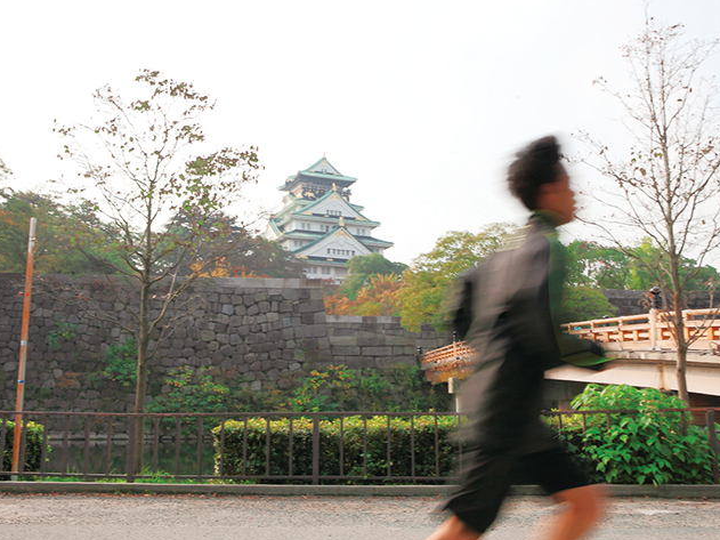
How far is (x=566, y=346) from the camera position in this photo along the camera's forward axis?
1.69 meters

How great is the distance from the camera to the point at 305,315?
62.1 ft

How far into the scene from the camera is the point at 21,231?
19281 millimetres

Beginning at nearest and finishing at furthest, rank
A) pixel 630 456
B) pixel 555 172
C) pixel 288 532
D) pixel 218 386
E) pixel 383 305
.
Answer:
pixel 555 172
pixel 288 532
pixel 630 456
pixel 218 386
pixel 383 305

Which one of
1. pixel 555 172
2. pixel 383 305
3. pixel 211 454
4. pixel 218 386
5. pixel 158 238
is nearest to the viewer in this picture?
pixel 555 172

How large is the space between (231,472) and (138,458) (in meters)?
2.53

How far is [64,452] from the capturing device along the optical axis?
582 cm

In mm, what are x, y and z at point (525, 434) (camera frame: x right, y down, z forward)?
(475, 472, 1658)

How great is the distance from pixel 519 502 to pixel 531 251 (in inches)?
145

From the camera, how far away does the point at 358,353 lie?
63.7 feet

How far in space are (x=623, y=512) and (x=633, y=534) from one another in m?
0.71

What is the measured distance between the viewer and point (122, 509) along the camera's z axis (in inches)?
177

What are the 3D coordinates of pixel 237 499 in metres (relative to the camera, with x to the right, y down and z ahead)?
(-1.07, 2.00, 5.04)

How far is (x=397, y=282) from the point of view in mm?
37944

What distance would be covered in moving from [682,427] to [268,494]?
12.6ft

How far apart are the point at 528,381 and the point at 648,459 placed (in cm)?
430

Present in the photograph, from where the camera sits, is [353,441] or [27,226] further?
[27,226]

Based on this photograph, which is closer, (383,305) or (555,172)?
(555,172)

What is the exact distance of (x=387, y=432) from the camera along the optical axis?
585 cm

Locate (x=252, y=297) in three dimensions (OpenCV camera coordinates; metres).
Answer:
(-3.51, 0.90, 18.90)

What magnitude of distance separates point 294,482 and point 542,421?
4504 millimetres

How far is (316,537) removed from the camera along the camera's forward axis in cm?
377

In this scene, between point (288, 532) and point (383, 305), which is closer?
point (288, 532)
